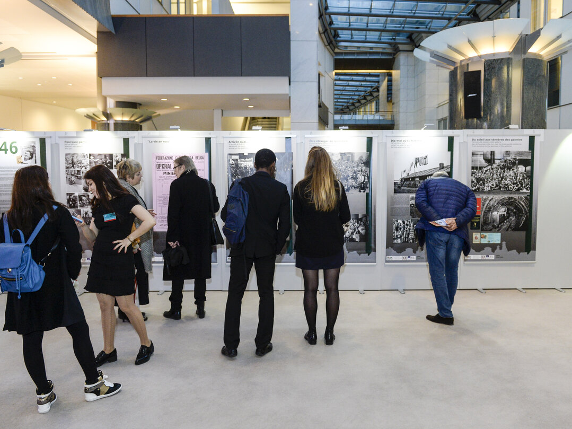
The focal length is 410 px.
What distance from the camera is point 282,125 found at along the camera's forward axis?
1563cm

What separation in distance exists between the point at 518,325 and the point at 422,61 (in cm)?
1962

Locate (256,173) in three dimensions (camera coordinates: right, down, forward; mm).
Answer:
(-241, -342, 3357)

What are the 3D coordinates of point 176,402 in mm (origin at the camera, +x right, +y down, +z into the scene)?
(-736, 1263, 2728)

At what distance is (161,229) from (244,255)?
2.49 m

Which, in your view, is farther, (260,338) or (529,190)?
(529,190)

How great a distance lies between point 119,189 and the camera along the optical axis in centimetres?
293

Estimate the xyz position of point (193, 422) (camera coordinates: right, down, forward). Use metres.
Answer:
(-0.57, 1.27, 2.49)

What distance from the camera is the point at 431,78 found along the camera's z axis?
67.7 ft

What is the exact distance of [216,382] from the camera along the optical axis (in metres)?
3.03

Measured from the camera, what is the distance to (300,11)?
10404 millimetres

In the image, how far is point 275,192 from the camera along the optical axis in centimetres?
332

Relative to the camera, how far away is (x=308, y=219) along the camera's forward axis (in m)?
3.52

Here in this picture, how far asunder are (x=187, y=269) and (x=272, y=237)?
4.68 feet

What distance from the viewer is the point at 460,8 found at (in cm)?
1657

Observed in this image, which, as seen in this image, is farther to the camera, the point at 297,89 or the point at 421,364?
the point at 297,89

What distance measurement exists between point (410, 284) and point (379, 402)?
10.3 feet

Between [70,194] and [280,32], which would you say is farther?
[280,32]

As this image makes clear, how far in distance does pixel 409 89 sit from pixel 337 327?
21.4m

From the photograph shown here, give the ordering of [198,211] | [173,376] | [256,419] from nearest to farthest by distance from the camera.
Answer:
[256,419] → [173,376] → [198,211]

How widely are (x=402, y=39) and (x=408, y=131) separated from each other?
18321mm

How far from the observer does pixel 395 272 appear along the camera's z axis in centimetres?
562

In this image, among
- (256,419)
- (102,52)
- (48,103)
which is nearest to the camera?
(256,419)
